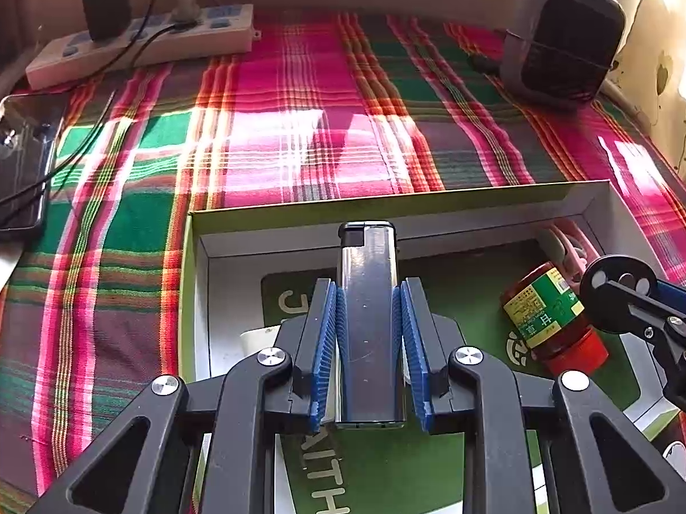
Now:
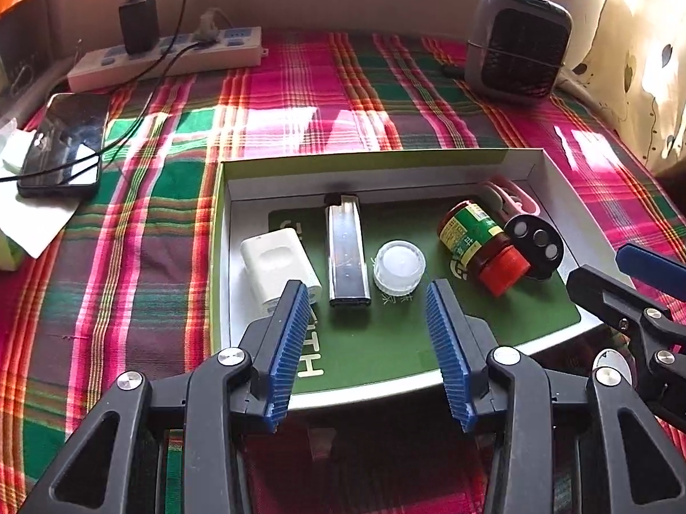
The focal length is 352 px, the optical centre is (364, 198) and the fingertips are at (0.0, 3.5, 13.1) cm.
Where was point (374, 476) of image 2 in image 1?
out of view
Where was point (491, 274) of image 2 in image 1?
[564, 366]
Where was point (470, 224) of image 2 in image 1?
[551, 297]
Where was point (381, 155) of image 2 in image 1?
[415, 198]
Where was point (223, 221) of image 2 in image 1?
[196, 292]
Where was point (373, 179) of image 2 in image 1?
[406, 228]
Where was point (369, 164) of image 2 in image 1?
[404, 210]
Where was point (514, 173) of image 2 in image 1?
[570, 207]
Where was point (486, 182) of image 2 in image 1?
[547, 225]
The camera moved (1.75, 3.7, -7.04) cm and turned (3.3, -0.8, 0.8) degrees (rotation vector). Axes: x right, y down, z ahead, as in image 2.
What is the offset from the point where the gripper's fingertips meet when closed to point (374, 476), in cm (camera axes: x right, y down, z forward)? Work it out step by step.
Same point in image 1: out of view, so can't triangulate
Depth ≈ 12.5 cm
Right of the camera ≈ 0.5 cm
Down from the camera ≈ 12.8 cm
From the fingertips = (right, down, depth) - fingertips = (0.5, 12.8, 12.5) - (0.0, 3.5, 13.1) = (0.5, 9.3, -0.6) cm
If I closed now, would that point be between the fingertips? no
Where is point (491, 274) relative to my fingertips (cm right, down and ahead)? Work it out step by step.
Same point in image 1: (564, 366)
Lens distortion: too large to triangulate
Depth ≈ 18.9 cm
Right of the camera ≈ 7.3 cm
Down from the camera ≈ 4.4 cm
From the fingertips = (right, down, depth) - fingertips = (7.3, 4.4, 18.9) - (0.0, 3.5, 13.1) = (7.3, 0.9, 5.8) cm
If I closed now, would that point be between the fingertips? no
